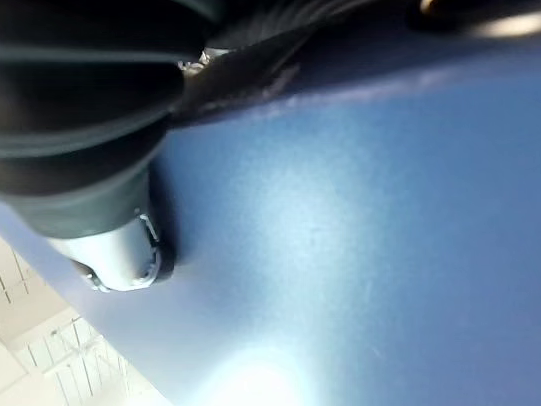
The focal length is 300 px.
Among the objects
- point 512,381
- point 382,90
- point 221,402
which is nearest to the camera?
point 382,90

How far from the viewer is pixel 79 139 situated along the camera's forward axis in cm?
6.0

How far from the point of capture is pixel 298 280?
0.089 meters

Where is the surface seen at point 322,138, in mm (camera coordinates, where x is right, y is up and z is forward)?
(11, 14, 69)

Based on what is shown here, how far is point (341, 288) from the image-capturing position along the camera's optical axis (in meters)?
0.082

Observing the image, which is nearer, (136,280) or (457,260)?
(457,260)

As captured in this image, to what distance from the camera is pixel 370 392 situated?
0.100 metres

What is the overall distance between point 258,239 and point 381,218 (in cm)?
3.5

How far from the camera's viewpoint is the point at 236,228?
8.2 cm

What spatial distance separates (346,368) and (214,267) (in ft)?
0.181

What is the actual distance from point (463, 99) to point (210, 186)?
0.054 meters

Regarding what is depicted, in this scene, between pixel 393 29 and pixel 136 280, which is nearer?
pixel 393 29

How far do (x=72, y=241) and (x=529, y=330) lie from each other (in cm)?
11.5

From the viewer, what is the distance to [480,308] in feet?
0.216

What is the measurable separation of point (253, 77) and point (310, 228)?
39 millimetres

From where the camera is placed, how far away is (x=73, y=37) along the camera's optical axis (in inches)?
2.12

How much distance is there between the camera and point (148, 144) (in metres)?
0.070

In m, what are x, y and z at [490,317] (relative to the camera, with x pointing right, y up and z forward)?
(0.047, -0.025, 0.067)

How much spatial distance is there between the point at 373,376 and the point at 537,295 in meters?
0.055

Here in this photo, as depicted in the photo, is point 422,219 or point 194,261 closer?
point 422,219

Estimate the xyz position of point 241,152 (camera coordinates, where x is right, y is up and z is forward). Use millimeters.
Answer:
(-7, 13, 76)

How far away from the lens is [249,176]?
7.8 centimetres

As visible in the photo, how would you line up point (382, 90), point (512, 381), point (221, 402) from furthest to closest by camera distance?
point (221, 402) → point (512, 381) → point (382, 90)
